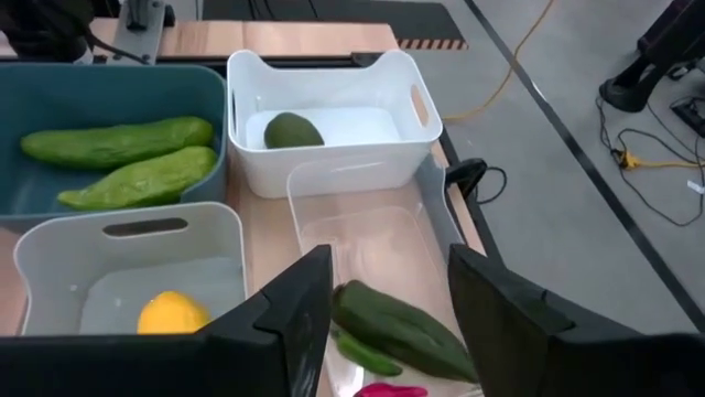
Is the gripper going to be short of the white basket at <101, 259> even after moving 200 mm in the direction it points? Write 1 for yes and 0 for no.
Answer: 0
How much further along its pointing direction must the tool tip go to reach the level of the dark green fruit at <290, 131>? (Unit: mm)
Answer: Close to 258 mm.
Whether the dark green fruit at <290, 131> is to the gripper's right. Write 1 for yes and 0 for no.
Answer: 0
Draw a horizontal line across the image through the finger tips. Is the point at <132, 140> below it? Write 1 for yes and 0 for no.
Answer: 0.
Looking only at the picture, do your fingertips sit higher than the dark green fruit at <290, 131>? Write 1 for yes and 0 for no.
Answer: 0.
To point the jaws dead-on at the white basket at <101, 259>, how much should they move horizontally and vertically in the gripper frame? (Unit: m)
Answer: The gripper should go 0.214 m to the left and 0.088 m down.
